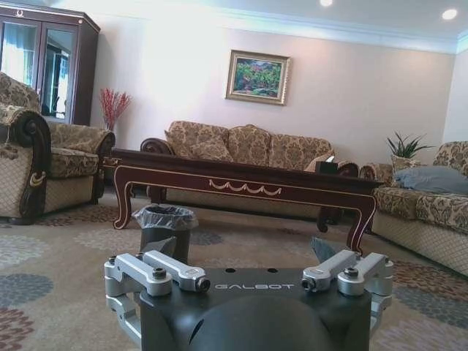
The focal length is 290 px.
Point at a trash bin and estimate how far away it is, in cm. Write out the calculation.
Position in the image: (161, 222)
Edges: (137, 222), (189, 237)
Span in the image = sqrt((189 - 137)**2 + (237 - 222)**2) = 54 px
Actual span ~ 23.5 cm
Depth = focal length * actual span / span in the image = 290 * 23.5 / 54 = 126.2 cm
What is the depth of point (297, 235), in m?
2.242
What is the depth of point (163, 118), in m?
3.860
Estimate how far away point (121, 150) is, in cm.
171.2
